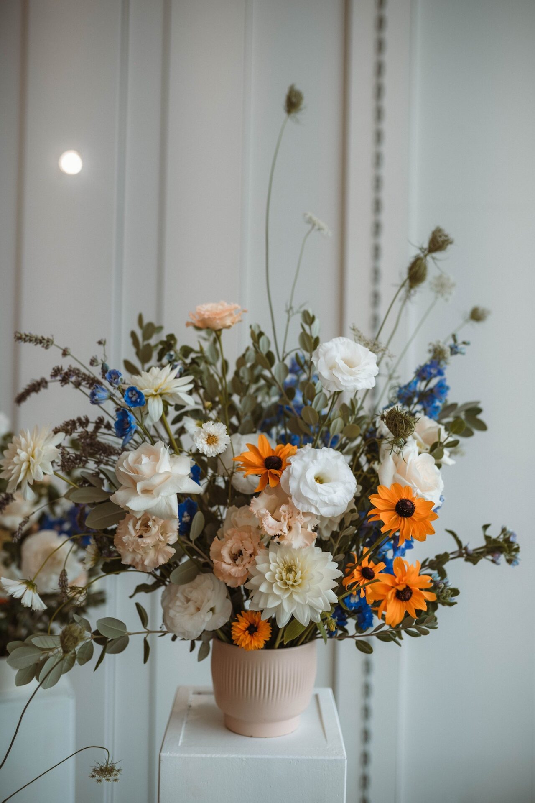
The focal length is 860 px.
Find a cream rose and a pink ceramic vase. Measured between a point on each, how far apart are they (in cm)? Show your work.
Cream rose: pixel (153, 480), depth ~ 105.0 cm
Pink ceramic vase: pixel (262, 686), depth ~ 118.8 cm
Difference across the image ~ 32.7 cm
Depth difference = 118.8 - 105.0 = 13.8 cm
Total distance = sqrt(difference across the image**2 + depth difference**2) = sqrt(32.7**2 + 13.8**2) = 35.5 cm
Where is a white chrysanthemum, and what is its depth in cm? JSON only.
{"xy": [293, 583], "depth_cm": 106.4}
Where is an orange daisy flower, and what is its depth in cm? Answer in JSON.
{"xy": [403, 512], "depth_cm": 105.8}
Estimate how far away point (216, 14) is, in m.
1.631
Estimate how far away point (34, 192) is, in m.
1.633
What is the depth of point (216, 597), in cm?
114.9
